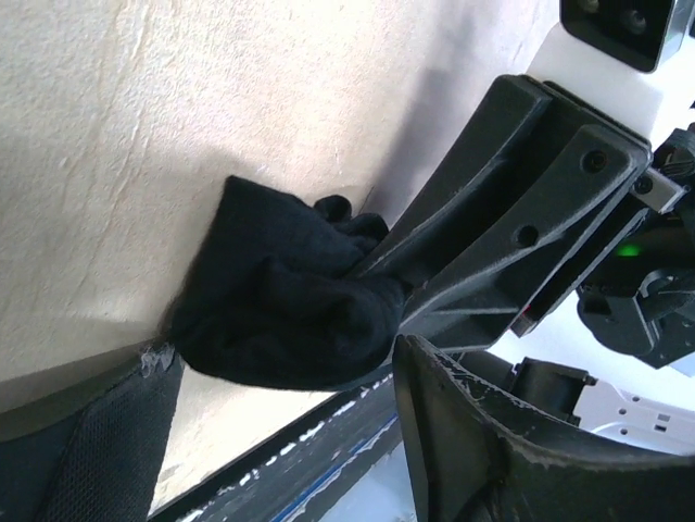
> What's the camera depth reading for the surface at x=42, y=499?
69 mm
> What's the camera depth reading for the surface at x=422, y=388?
126 mm
> What's the camera depth reading for the surface at x=440, y=184?
188 mm
> What's the camera depth reading for the surface at x=48, y=220?
95 mm
